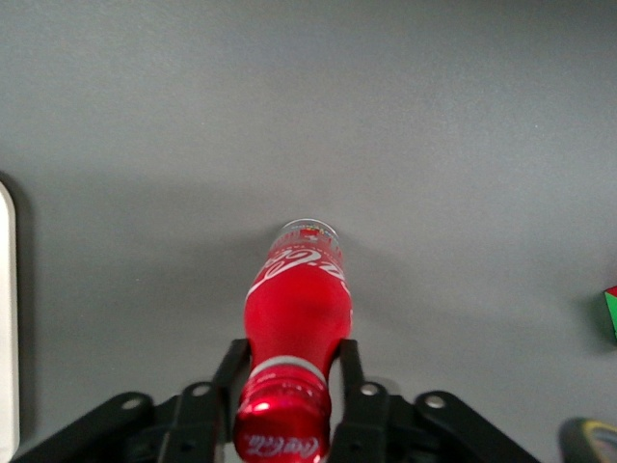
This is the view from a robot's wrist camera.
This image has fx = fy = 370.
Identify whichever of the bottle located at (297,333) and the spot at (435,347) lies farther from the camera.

the spot at (435,347)

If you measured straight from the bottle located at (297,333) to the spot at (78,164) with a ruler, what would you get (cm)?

22.8 centimetres

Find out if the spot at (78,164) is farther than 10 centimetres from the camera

yes

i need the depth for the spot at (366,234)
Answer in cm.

28.1 centimetres

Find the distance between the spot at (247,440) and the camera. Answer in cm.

10.7 centimetres

